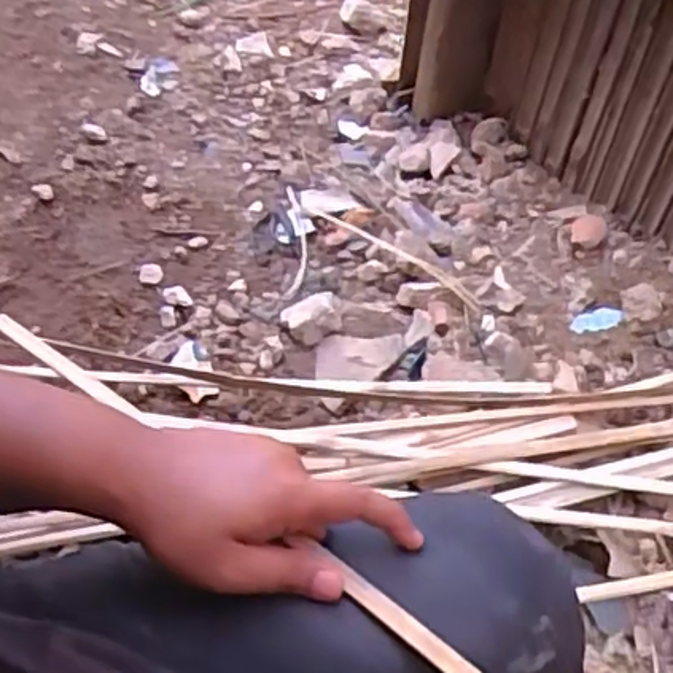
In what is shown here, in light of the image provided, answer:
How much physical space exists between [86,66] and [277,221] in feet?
1.594

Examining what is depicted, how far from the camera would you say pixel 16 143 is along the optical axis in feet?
4.318

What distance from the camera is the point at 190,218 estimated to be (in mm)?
1251

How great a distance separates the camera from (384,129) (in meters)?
1.379

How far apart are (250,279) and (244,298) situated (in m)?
0.041

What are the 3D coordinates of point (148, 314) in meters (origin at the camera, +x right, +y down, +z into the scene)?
(-0.237, -0.029, 1.139)

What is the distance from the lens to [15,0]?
1589mm

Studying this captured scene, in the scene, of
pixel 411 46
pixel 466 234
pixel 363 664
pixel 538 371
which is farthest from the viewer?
pixel 411 46

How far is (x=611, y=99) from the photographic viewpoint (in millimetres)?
1131

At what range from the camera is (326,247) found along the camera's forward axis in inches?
47.28

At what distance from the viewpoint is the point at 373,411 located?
40.27 inches

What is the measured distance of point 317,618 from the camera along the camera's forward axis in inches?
18.33

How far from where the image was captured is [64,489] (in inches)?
18.22

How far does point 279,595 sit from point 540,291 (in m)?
0.720

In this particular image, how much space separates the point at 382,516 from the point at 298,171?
2.978 feet

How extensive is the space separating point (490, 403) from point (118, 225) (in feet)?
1.906

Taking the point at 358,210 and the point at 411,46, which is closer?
the point at 358,210

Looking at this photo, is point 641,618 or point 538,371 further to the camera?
point 538,371

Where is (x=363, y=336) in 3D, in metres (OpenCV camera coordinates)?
(0.034, 0.000, 1.102)

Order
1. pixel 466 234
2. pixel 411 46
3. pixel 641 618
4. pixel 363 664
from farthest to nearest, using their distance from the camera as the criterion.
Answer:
pixel 411 46, pixel 466 234, pixel 641 618, pixel 363 664

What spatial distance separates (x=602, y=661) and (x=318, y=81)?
0.978m

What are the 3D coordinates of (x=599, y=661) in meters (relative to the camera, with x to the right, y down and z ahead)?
(0.260, 0.321, 0.889)

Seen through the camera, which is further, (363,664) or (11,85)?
(11,85)
